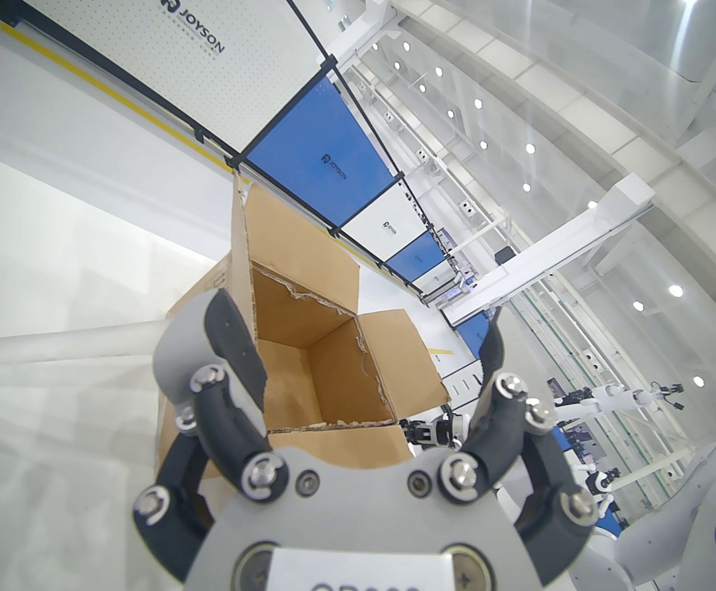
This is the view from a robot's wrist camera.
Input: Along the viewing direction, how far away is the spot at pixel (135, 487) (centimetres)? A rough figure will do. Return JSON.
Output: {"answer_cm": 27}
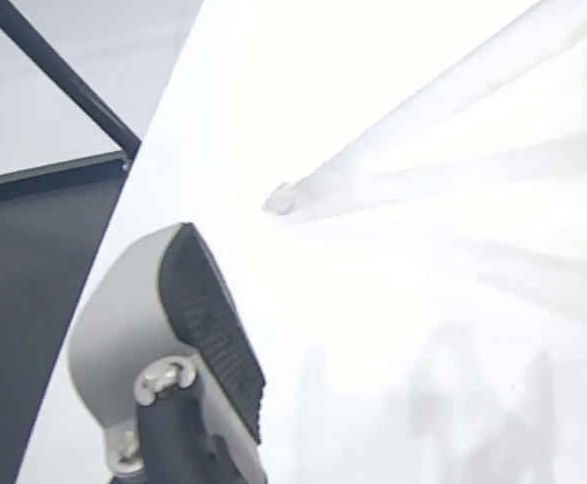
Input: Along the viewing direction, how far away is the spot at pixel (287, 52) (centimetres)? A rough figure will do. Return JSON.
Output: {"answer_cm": 40}
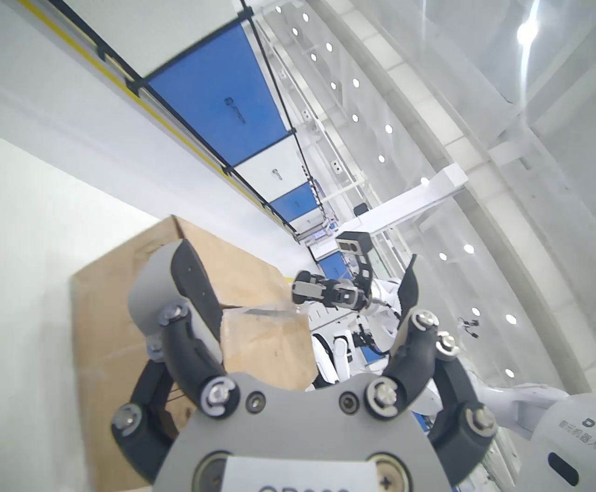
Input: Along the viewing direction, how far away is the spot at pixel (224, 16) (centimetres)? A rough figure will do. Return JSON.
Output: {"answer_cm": 155}
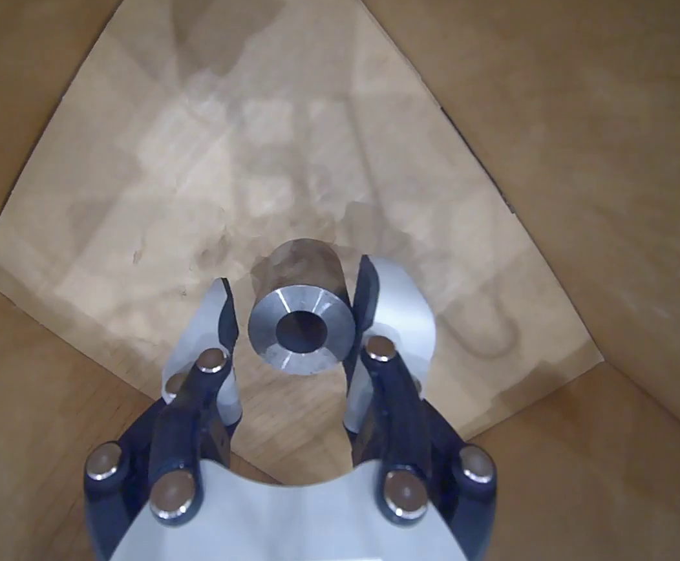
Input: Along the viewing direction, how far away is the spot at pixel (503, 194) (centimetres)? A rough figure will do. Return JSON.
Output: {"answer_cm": 14}
